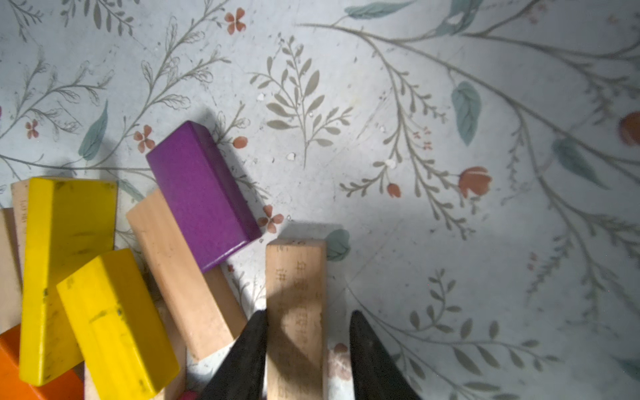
Of pixel (140,298) and pixel (57,129), the camera is farther from pixel (57,129).
Of the tan block at (296,269) and pixel (260,172), the lower depth value goes to the tan block at (296,269).
A straight line from the tan block at (296,269) to pixel (260,172) would be 4.7 centimeters long.
The distance separating pixel (140,298) and pixel (401,106) is roughly 13.8 centimeters.
